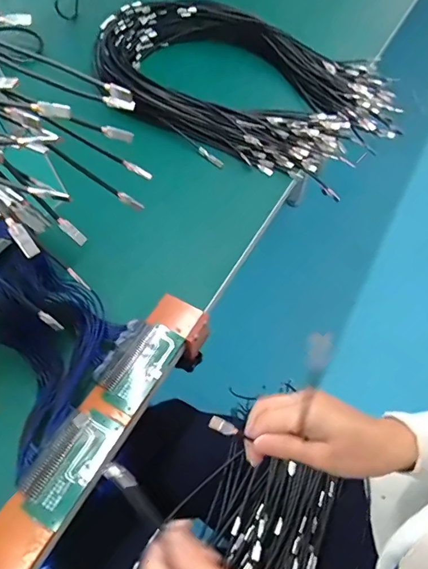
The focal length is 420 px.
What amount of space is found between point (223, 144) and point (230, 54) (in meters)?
0.308

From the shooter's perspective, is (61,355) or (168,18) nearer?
(61,355)

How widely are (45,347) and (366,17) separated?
3.823 feet

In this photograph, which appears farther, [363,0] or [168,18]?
[363,0]

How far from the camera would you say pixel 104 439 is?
39.6 cm

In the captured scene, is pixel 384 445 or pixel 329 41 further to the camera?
pixel 329 41

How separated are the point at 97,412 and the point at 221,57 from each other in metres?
0.738

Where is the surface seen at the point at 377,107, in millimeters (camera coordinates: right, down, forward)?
(270, -292, 691)

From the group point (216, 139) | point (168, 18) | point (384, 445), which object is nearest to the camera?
point (384, 445)

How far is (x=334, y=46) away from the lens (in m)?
1.266

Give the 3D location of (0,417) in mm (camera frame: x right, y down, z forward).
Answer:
(-230, 144, 453)

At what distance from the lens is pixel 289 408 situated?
13.84 inches

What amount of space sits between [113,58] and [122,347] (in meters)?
0.495

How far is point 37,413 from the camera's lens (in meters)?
0.407

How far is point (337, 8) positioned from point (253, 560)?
1.318 meters

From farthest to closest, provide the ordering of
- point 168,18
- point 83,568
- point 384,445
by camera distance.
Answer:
point 168,18, point 83,568, point 384,445

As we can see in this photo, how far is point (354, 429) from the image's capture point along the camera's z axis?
0.333 metres

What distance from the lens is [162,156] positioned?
629mm

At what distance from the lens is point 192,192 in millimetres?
641

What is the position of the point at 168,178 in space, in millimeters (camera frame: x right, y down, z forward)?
(-68, -161, 637)

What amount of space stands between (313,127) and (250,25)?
270 mm

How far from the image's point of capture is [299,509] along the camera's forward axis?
0.466 metres

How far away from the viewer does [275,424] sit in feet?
1.145
